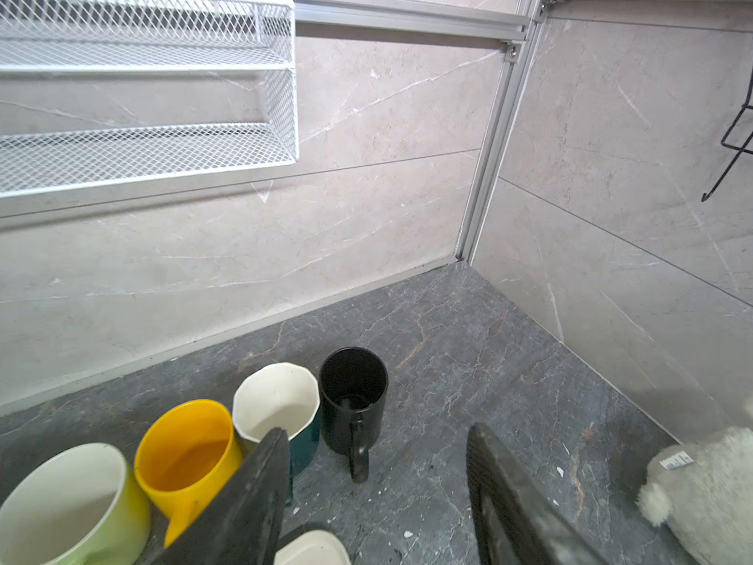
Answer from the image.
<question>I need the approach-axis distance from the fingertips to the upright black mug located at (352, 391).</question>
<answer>Roughly 26.0 cm ahead of the tips.</answer>
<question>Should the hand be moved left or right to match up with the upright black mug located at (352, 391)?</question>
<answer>Left!</answer>
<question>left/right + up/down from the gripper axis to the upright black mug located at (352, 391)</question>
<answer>You'd move 3.3 cm left and 25.3 cm down.</answer>
